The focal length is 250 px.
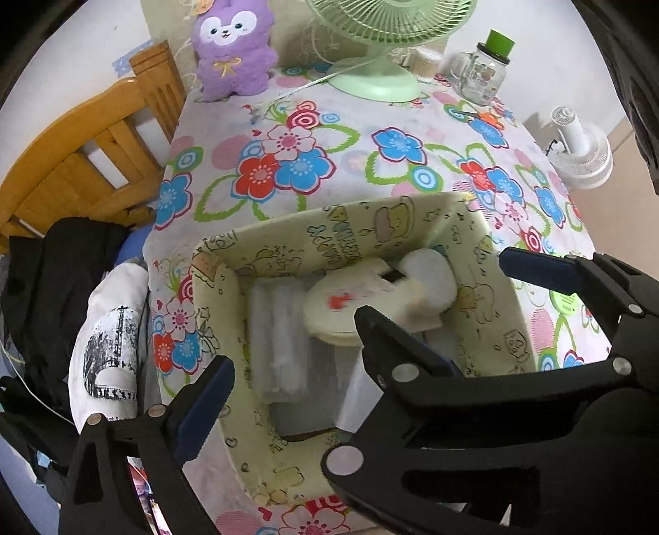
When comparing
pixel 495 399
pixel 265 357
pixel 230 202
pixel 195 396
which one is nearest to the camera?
pixel 495 399

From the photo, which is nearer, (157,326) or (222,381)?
(222,381)

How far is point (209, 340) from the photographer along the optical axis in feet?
0.396

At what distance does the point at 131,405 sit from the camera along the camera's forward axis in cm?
28.1

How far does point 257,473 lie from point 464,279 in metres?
0.195

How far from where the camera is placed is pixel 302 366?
166 millimetres

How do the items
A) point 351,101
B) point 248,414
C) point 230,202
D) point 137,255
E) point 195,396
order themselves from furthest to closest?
point 137,255, point 351,101, point 230,202, point 248,414, point 195,396

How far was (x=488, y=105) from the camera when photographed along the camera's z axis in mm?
371

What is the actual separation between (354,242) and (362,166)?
15.0 centimetres

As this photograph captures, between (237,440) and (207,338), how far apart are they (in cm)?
5.7

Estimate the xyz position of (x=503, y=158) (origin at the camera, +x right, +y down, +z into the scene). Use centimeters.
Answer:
(28.9, -21.7, 31.3)

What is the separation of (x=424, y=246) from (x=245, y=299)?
0.157 metres

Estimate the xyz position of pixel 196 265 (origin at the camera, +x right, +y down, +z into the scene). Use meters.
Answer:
(-0.077, -0.013, 0.129)

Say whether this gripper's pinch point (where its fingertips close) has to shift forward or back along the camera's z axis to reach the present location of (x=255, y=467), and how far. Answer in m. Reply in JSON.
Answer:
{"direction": "back", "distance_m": 0.022}

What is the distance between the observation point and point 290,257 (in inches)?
6.81

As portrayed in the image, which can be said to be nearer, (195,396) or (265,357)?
(195,396)

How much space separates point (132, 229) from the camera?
583mm

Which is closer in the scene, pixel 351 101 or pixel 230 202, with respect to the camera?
pixel 230 202

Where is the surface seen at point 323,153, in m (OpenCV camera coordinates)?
(-0.011, -0.164, 0.280)

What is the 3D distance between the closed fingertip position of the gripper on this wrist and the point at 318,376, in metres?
0.082

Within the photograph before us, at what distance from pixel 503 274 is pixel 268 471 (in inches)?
7.60

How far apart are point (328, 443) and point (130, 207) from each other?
2.566 ft

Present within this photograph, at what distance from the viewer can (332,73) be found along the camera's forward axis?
1.092 ft

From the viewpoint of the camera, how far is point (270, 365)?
162 mm

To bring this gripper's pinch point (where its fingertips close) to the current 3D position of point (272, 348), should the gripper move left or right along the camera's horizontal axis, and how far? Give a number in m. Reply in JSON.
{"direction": "left", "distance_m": 0.041}

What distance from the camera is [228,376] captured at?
10.0 centimetres

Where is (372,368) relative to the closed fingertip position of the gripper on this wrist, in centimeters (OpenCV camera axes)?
(1.3, -0.9, -5.4)
